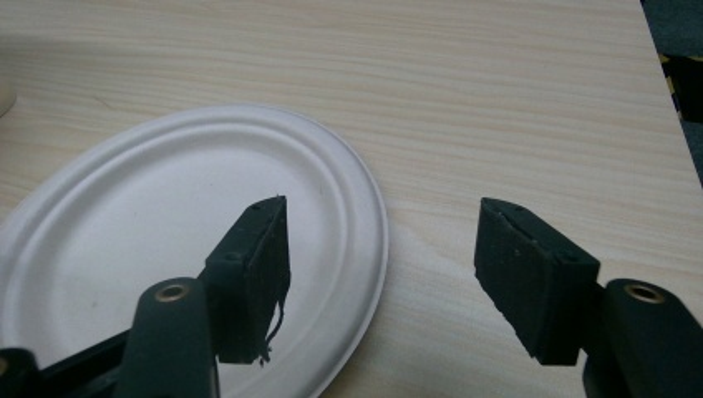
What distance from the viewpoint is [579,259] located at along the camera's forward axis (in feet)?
0.226

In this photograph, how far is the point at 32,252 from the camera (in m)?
0.167

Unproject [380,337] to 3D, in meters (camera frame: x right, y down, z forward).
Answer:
(0.012, 0.052, 0.137)

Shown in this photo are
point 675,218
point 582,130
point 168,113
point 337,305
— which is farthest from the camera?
point 168,113

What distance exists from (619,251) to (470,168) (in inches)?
2.86

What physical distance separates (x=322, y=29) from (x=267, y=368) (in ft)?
0.781

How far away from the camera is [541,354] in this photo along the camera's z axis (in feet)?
0.243

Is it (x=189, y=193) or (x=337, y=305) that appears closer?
(x=337, y=305)

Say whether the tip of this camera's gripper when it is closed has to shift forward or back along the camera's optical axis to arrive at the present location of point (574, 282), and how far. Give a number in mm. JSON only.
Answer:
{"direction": "back", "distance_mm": 44}

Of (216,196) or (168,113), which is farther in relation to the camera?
(168,113)

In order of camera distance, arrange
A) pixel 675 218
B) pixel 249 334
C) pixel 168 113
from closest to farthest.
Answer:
pixel 249 334 → pixel 675 218 → pixel 168 113

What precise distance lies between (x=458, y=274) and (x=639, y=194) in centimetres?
9.9

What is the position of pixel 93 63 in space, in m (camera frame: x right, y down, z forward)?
(-0.187, -0.100, 0.261)

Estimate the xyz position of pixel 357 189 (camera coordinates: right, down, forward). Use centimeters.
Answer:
(0.3, -0.5, 16.1)

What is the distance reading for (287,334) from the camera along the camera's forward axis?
0.134 metres

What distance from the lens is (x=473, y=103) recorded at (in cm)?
21.2

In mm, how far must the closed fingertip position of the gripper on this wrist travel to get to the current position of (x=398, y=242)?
51

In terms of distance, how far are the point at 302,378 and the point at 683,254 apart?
0.162m

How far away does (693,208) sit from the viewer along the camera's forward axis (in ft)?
0.532

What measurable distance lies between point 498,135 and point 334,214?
0.339 ft

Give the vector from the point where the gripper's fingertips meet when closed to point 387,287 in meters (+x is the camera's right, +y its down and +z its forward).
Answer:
(0.006, 0.028, 0.036)

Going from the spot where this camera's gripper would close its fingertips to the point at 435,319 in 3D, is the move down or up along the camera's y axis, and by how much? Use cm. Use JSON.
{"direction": "down", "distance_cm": 3.8}

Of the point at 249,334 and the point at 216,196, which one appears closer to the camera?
the point at 249,334

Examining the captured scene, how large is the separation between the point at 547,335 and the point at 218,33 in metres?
0.291

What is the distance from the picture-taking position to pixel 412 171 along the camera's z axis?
184 millimetres

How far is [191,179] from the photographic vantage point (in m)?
0.185

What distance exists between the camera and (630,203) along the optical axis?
6.52 inches
